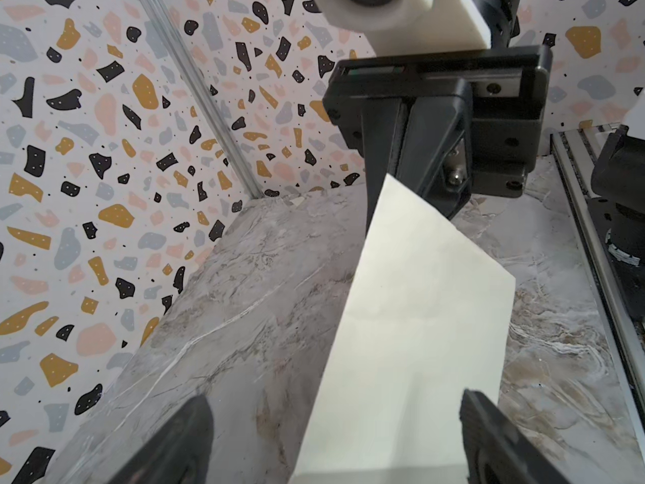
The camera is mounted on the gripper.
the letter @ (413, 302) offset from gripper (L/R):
3.1 centimetres to the right.
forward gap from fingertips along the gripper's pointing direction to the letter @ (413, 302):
4.2 centimetres.
